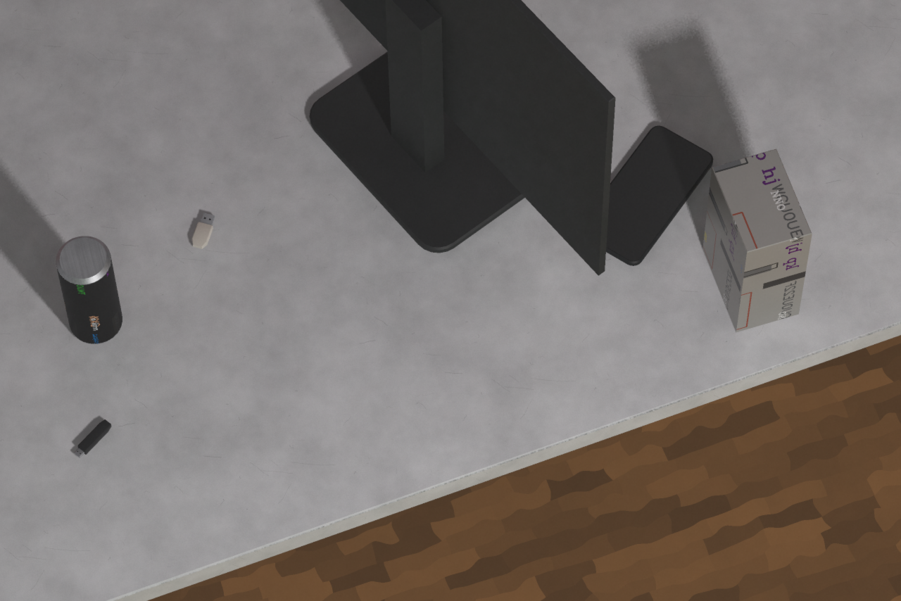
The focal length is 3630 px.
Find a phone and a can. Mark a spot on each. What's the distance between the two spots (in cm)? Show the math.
Phone: at (652, 192), depth ≈ 365.9 cm
Can: at (89, 289), depth ≈ 348.8 cm
Offset in the image plane ≈ 55.8 cm
Depth offset = 365.9 - 348.8 = 17.1 cm
Distance = √(offset in the image plane² + depth offset²) = √(55.8² + 17.1²) = 58.4 cm
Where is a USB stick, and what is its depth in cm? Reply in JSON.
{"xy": [203, 231], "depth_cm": 364.3}
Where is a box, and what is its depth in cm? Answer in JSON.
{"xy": [756, 240], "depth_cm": 345.1}
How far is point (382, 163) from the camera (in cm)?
367.5
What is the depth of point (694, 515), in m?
4.439
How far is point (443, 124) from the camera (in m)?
3.616
